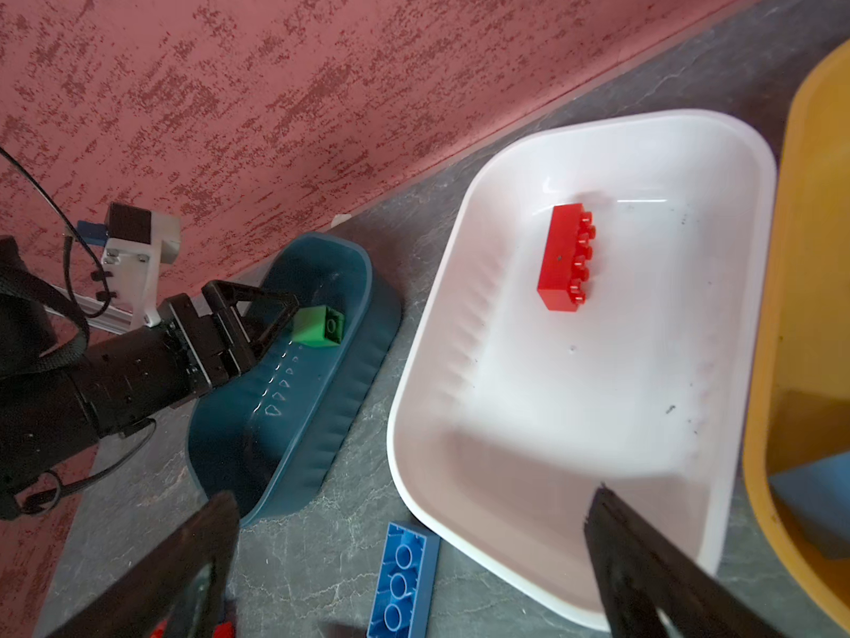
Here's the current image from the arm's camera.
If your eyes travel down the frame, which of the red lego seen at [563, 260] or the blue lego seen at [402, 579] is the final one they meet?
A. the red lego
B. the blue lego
B
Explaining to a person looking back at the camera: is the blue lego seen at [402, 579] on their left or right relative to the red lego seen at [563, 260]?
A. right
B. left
A
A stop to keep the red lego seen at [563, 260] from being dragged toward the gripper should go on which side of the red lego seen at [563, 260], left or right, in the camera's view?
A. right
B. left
B
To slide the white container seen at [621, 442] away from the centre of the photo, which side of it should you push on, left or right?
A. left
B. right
A
